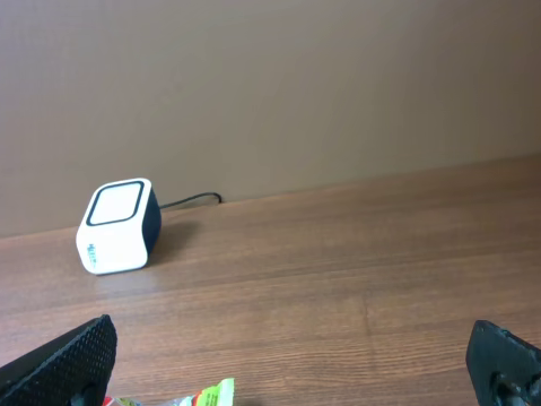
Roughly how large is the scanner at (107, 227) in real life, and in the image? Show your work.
Physical span: about 11.0 cm
Edges: (77, 232), (160, 220)
Apparent span = sqrt((160 - 77)^2 + (232 - 220)^2) = 84 px
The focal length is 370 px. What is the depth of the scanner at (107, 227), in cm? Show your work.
Depth = focal length * physical span / apparent span = 370 * 11.0 / 84 = 48.5 cm
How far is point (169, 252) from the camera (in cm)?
50.9
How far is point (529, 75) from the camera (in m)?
0.544
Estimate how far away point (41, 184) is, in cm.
61.5
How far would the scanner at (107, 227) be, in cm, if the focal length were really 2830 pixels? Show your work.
Depth = focal length * physical span / apparent span = 2830 * 11.0 / 84 = 370.6 cm
